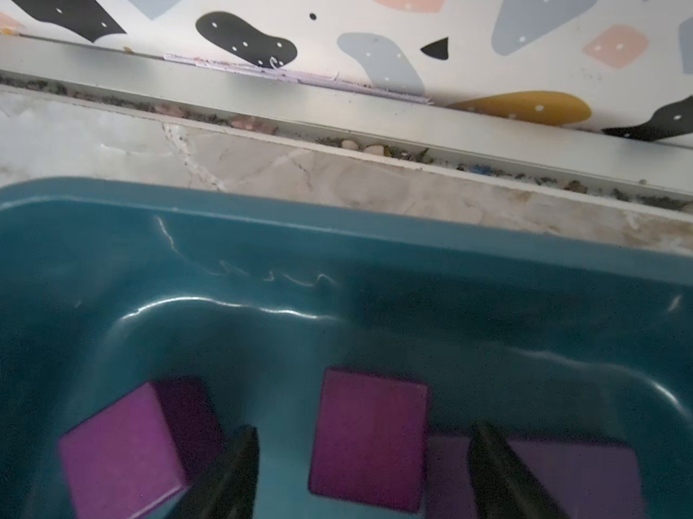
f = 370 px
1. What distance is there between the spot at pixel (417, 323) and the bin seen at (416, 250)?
57 mm
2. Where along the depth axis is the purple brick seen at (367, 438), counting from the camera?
101 mm
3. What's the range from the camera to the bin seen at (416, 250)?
78 mm
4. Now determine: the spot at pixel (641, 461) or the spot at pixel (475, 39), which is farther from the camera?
The spot at pixel (475, 39)
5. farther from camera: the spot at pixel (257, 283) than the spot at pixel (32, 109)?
No
